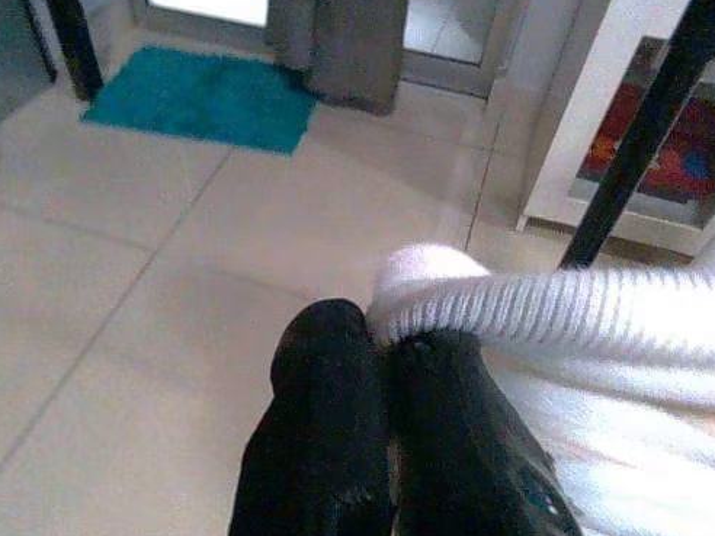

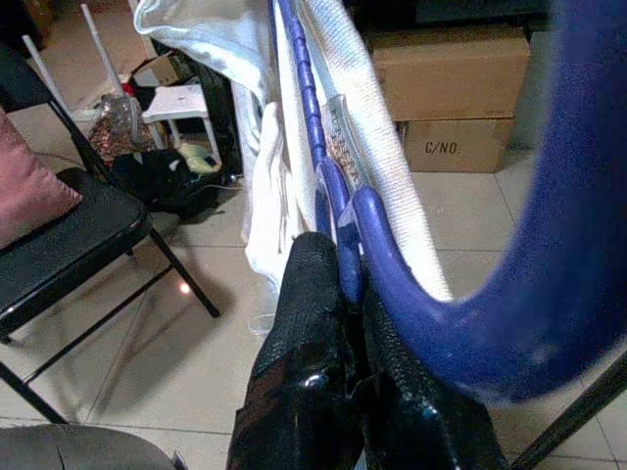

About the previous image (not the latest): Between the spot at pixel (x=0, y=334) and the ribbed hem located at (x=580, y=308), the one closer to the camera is the ribbed hem located at (x=580, y=308).
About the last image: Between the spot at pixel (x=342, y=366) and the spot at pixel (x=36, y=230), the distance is 99 centimetres.
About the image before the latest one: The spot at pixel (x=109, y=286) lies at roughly 96 centimetres from the camera.
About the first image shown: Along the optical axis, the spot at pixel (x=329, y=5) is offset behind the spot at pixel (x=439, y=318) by 101 centimetres.
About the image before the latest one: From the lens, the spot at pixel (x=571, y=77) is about 93 centimetres away.
